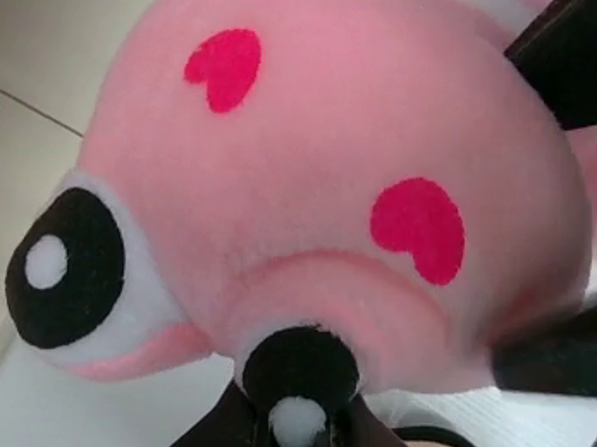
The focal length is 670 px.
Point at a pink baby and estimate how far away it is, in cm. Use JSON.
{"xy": [326, 193], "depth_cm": 10.6}
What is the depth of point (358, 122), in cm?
10.5
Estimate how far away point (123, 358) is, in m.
0.126
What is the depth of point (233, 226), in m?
0.110
